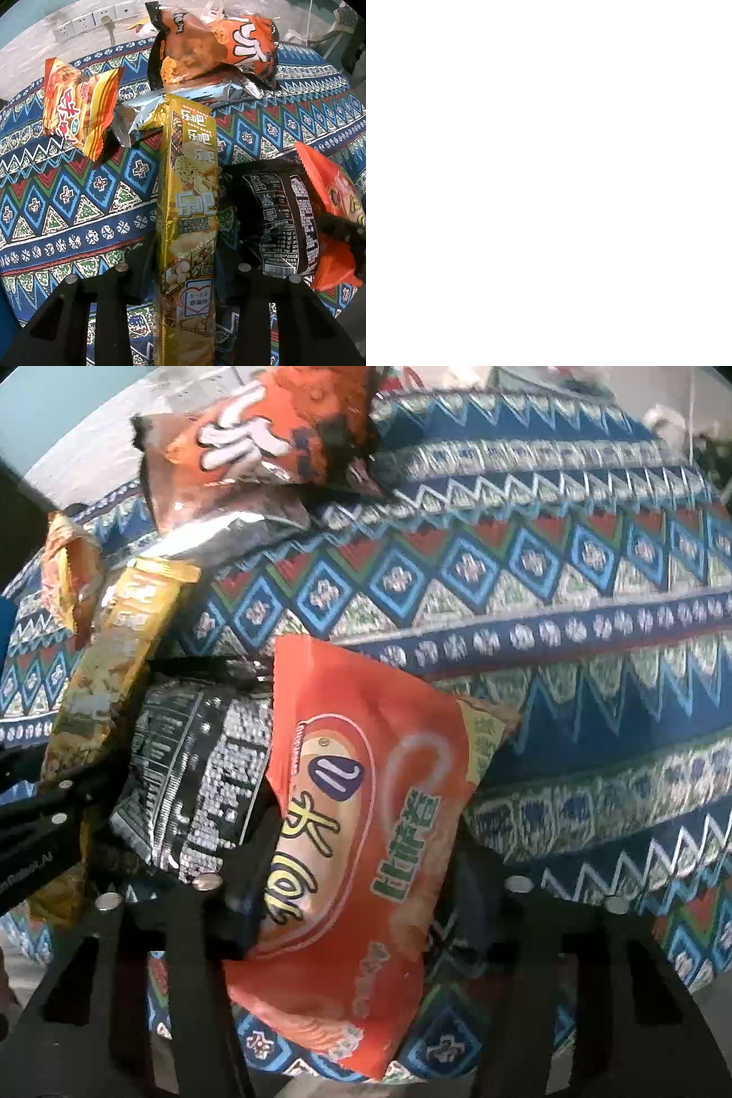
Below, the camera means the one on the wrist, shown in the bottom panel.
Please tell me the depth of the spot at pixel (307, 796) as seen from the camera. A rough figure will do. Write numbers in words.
Ninety millimetres
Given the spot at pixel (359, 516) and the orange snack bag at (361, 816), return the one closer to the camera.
The orange snack bag at (361, 816)
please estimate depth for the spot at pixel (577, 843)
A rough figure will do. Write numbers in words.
One hundred fifteen millimetres
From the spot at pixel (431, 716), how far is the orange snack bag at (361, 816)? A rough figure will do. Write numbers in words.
Thirty-eight millimetres
